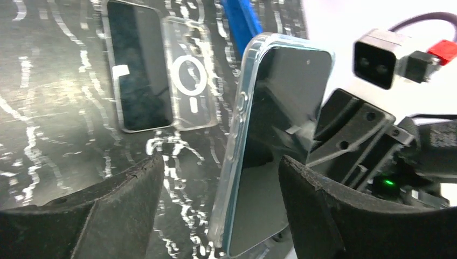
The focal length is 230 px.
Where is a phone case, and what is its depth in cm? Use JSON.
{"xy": [189, 54], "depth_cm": 33.3}
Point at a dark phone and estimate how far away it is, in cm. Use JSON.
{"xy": [145, 113], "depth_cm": 27.7}
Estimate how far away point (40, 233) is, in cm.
5.1
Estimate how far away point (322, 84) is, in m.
0.154
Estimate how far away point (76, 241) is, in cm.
6.2
